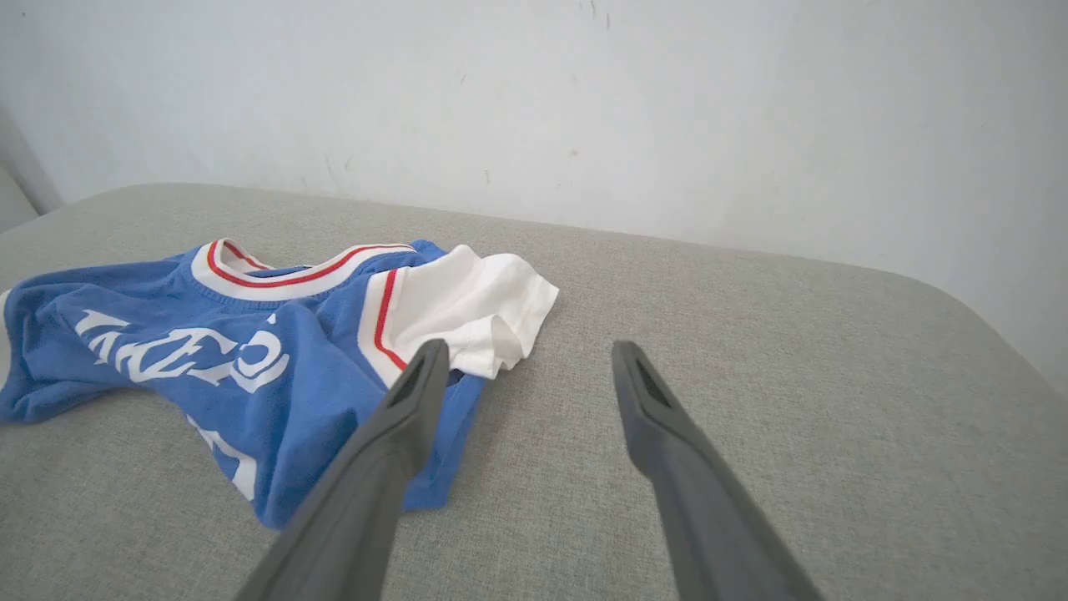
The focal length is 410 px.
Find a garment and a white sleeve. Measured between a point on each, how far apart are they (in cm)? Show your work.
Garment: pixel (272, 347), depth ≈ 19.6 cm
White sleeve: pixel (472, 301), depth ≈ 25.9 cm
Difference across the image ≈ 9.1 cm
Depth difference = 25.9 - 19.6 = 6.3 cm
Straight-line distance = sqrt(difference across the image^2 + depth difference^2) = sqrt(9.1^2 + 6.3^2) = 11.1 cm
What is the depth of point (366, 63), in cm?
53.2
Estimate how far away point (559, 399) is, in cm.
23.8
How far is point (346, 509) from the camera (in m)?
0.062
